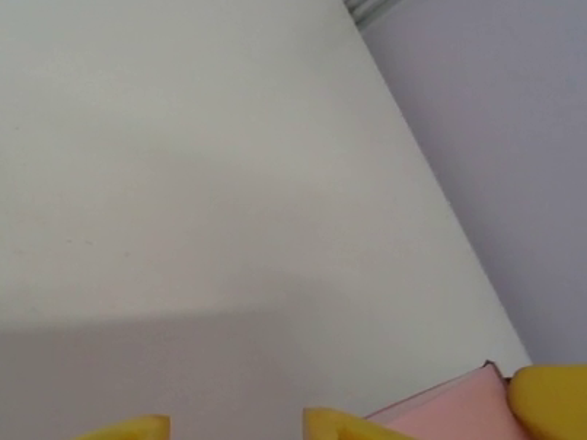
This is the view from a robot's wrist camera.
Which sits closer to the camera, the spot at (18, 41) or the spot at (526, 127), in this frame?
I'd say the spot at (18, 41).
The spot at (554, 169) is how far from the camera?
Close to 66.5 cm.
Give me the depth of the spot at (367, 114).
Depth: 62.0 cm.
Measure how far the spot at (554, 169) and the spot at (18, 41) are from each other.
~59.8 cm
